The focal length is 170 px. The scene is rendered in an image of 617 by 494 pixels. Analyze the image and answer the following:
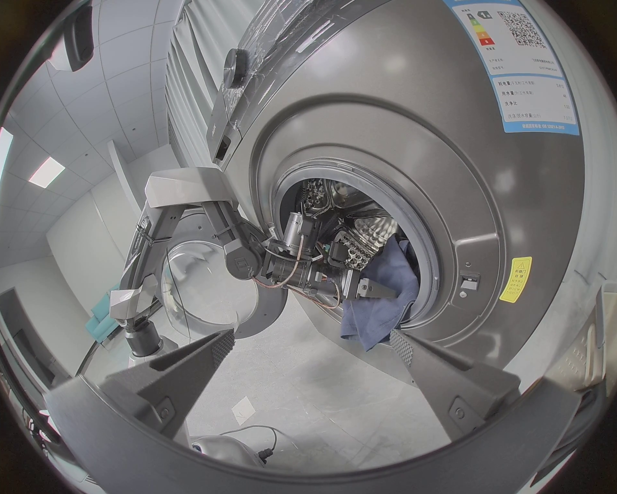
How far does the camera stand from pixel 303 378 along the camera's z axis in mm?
534

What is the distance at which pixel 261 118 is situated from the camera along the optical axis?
19.1 cm

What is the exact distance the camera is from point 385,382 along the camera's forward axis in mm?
411

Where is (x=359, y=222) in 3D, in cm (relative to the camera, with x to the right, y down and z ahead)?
(18.7, -9.0, 59.4)

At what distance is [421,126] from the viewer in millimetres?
94

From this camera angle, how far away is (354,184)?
0.170m

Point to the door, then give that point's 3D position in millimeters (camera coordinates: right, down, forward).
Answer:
(204, 283), at (-299, 103, 430)

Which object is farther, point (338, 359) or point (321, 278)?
point (338, 359)

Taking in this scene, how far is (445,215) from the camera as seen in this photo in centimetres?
12.4

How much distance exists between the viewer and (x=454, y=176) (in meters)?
0.099

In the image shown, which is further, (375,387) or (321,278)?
(375,387)

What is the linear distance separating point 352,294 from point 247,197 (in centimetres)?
32.1

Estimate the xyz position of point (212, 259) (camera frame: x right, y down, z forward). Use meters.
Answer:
(-0.252, 0.033, 0.402)

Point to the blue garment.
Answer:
[378,302]

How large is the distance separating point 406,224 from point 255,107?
242 millimetres

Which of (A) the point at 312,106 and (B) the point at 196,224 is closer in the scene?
(A) the point at 312,106

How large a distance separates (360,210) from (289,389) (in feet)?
2.326

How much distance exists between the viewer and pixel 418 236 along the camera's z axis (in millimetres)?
150

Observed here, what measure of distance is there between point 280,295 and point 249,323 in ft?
0.535
